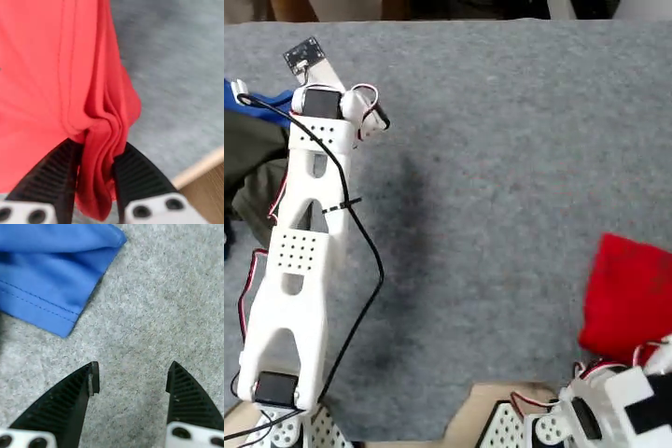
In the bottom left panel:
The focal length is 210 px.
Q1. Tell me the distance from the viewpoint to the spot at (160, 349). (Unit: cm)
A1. It's 16 cm away.

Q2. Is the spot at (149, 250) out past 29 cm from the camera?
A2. No.

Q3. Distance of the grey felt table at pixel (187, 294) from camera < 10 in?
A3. Yes.

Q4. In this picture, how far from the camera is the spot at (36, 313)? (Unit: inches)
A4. 5 in from the camera.

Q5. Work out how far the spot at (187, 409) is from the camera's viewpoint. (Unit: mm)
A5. I'd say 88 mm.

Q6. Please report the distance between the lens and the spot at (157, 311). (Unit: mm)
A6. Around 151 mm.

